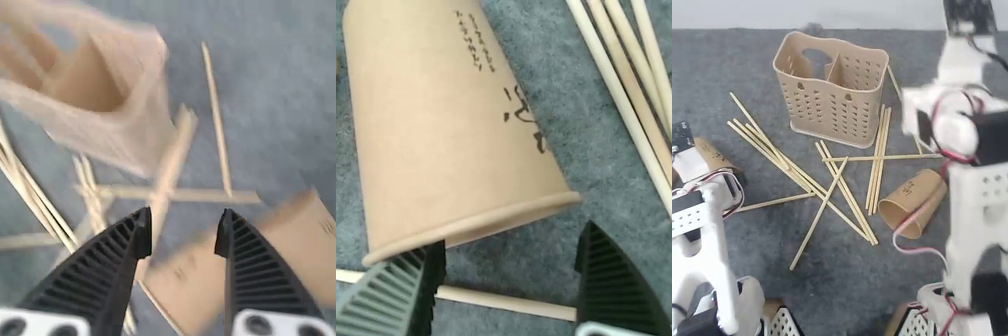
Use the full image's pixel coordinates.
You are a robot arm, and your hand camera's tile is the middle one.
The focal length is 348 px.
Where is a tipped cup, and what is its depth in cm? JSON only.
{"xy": [441, 132], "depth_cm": 9.7}
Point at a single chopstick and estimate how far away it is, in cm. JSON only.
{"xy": [502, 304], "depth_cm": 16.0}
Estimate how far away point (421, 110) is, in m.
0.101
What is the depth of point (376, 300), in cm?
8.8
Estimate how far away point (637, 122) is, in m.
0.168
